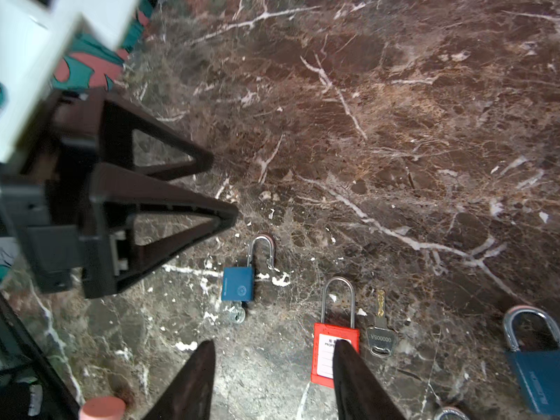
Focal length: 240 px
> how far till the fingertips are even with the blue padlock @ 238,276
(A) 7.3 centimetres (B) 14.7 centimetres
B
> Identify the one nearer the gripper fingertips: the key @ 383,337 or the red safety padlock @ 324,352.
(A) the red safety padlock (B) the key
A
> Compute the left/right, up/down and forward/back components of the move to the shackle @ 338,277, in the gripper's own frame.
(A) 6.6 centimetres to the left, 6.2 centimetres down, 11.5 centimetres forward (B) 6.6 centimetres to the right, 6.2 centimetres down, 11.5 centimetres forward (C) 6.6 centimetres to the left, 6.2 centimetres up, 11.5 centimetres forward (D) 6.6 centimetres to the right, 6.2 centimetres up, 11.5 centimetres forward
B
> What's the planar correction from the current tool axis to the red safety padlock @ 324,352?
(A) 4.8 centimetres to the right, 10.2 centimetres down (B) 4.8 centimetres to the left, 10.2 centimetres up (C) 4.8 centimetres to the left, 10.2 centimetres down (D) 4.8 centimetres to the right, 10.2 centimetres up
A
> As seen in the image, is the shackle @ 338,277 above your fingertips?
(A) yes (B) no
A
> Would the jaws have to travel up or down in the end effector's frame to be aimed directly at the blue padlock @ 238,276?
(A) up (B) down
B
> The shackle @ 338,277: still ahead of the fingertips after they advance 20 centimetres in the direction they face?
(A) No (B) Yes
A
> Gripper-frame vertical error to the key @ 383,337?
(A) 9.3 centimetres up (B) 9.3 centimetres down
B
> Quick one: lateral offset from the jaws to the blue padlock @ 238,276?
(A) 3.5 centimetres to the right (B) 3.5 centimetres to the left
B
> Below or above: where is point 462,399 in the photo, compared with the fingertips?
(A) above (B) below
B
